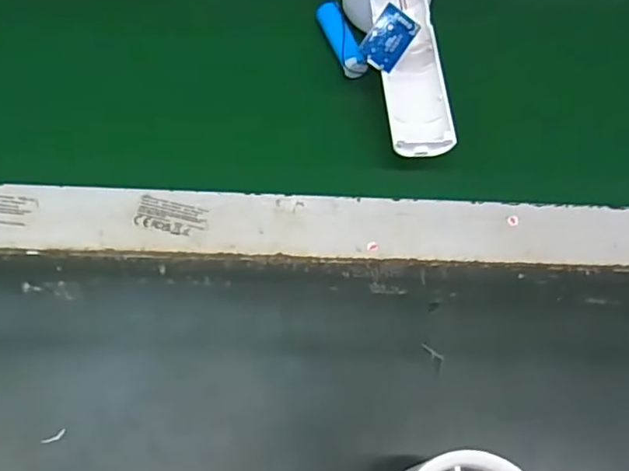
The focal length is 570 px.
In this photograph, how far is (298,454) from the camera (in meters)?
0.260

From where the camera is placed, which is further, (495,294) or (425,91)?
(425,91)

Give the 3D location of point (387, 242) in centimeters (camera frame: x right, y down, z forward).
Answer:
(3.9, 0.6, 30.5)

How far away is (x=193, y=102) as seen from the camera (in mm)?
1244

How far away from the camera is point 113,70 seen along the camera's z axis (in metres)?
1.181

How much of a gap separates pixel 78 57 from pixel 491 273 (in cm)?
104.9

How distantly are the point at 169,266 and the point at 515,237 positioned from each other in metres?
0.185

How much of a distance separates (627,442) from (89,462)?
0.255 metres

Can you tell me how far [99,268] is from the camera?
0.291m

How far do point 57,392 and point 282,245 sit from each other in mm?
128

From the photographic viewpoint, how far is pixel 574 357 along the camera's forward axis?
0.924 feet

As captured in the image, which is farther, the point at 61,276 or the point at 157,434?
the point at 61,276

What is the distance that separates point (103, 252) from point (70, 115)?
0.940m

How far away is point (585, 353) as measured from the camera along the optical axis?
0.283 metres

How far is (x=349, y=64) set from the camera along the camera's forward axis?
0.354 meters

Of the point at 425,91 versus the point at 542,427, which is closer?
the point at 542,427

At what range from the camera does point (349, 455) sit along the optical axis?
26.0 cm

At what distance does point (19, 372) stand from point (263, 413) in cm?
11.5

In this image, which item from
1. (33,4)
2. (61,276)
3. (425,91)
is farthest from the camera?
(33,4)

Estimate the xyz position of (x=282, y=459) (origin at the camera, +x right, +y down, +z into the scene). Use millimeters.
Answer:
(-15, 106, 259)

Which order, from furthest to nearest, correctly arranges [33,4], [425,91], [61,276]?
[33,4] > [425,91] > [61,276]

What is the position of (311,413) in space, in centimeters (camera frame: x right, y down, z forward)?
(-0.1, 8.7, 26.8)

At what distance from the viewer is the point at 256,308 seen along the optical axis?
285 millimetres
